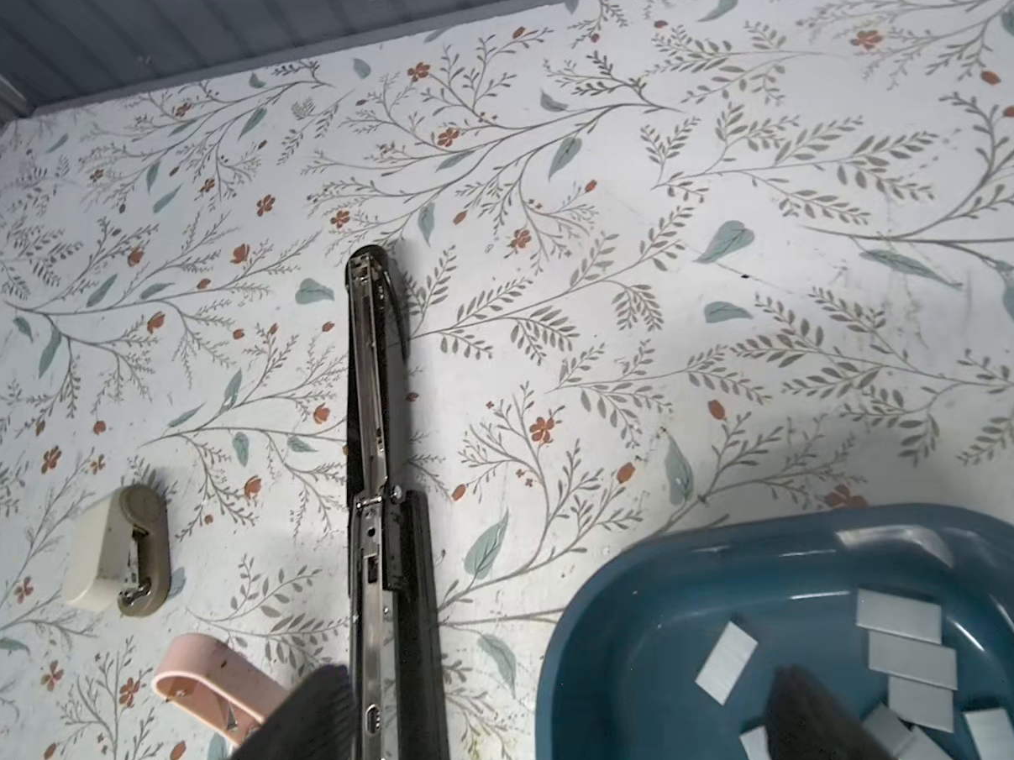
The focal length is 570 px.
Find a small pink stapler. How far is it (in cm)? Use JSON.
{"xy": [202, 683], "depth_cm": 22.4}
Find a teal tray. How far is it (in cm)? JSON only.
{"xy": [622, 756], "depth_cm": 21.4}
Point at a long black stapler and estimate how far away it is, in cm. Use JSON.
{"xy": [386, 565], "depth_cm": 25.3}
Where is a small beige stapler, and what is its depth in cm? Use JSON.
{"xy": [121, 552], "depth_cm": 29.7}
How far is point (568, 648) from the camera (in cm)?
18.1
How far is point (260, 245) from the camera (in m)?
0.400
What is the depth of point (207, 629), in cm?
29.6
